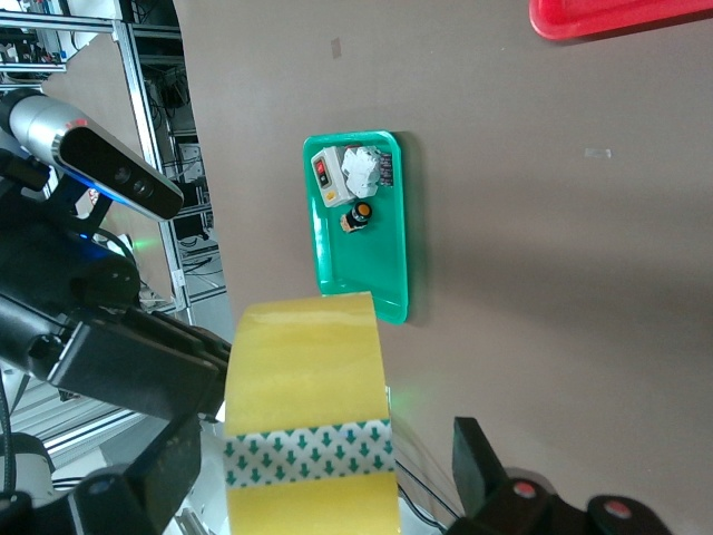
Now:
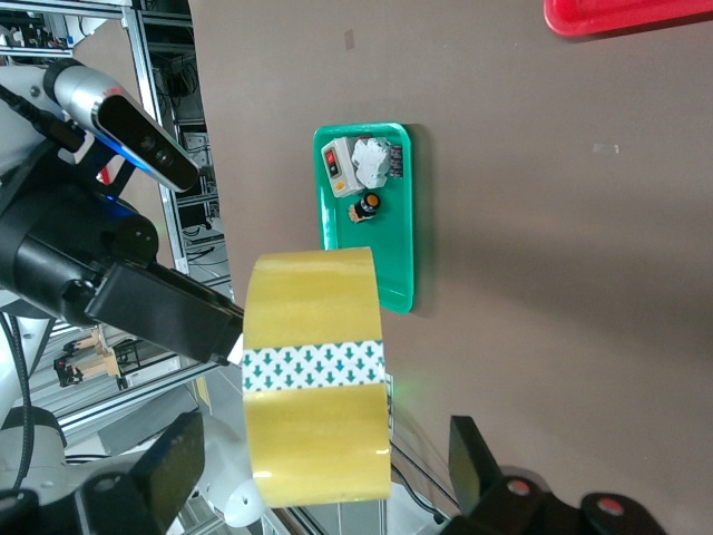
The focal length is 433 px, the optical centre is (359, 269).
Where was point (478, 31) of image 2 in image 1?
[465, 36]
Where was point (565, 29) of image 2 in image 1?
[552, 33]
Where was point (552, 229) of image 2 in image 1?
[545, 236]
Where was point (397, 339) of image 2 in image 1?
[393, 350]
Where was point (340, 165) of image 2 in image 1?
[330, 175]
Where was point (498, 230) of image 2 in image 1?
[491, 238]
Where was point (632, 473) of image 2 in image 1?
[636, 486]
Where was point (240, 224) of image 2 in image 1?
[233, 237]
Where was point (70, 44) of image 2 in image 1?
[63, 58]
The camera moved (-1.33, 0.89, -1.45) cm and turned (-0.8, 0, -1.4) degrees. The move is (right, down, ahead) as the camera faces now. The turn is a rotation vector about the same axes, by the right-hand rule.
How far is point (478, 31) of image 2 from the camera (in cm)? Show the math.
In image 1: (465, 36)
Lens distortion: small
With the camera's turn undone = (465, 36) rotated by (0.8, 0, 1.4) degrees = (472, 31)
Shift in x = 472 - 478 = -6 px, too small to triangulate
Estimated depth: about 56.9 cm
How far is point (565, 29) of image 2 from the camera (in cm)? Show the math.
In image 1: (552, 33)
Lens distortion: small
With the camera's turn undone = (552, 33) rotated by (0.8, 0, 1.4) degrees = (559, 30)
Shift in x = 559 - 565 = -6 px, too small to triangulate
Estimated depth: about 46.6 cm
